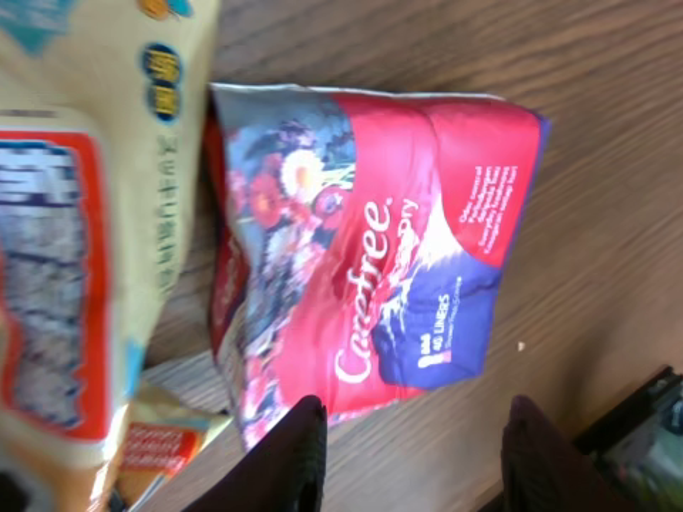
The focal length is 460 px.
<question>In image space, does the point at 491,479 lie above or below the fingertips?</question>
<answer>Below</answer>
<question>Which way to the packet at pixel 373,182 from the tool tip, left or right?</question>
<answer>left</answer>
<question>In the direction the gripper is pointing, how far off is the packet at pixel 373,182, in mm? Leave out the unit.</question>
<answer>71</answer>
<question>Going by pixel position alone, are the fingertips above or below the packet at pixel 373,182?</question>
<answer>Below</answer>
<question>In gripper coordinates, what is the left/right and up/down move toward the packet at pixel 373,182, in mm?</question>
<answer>left: 11, up: 29</answer>
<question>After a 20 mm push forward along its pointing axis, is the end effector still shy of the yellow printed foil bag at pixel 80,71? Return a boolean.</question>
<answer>True</answer>
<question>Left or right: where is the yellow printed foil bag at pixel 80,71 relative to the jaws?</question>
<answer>left</answer>
